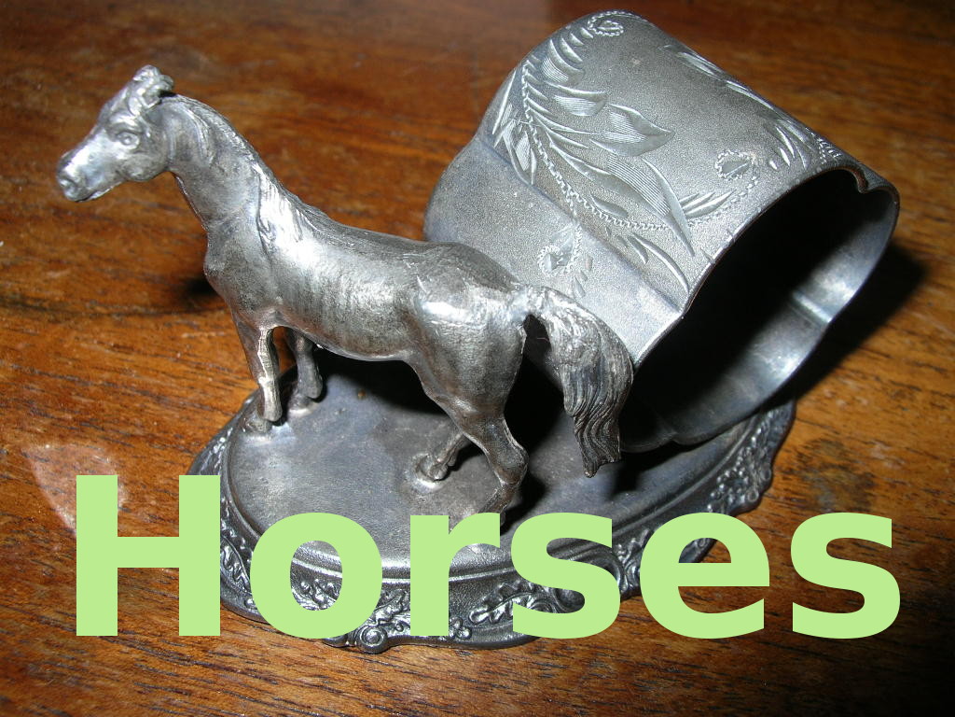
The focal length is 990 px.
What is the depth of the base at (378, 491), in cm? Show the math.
Opposite edges: (193, 469), (761, 499)
Actual size ~ 8.3 cm
Size in pixels = sqrt((761 - 193)**2 + (499 - 469)**2) = 569 px
Distance from the camera = focal length * actual size / size in pixels = 990 * 8.3 / 569 = 14.4 cm
